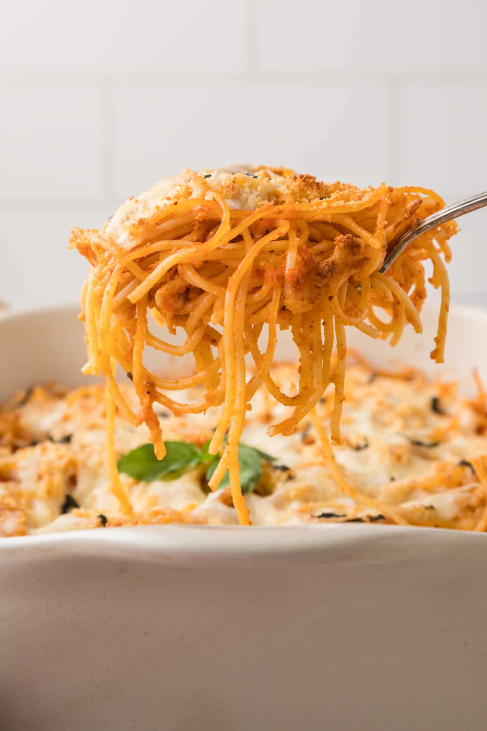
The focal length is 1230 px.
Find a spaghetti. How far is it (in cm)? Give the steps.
Location: (249, 287)
Edge pixels: (85, 334), (453, 232)
Size in pixels = sqrt((453 - 85)^2 + (334 - 232)^2) = 382 px
Real size: about 11.2 cm
Distance from the camera = focal length * real size / size in pixels = 1230 * 11.2 / 382 = 36.1 cm
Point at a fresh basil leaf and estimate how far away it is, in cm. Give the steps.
Location: (160, 467)
Edge pixels: (118, 468), (203, 455)
Size in pixels = sqrt((203 - 118)^2 + (468 - 455)^2) = 86 px
Real size: about 3.1 cm
Distance from the camera = focal length * real size / size in pixels = 1230 * 3.1 / 86 = 44.3 cm
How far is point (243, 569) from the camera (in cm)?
32.3
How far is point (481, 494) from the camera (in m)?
0.411
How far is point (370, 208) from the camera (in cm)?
36.8
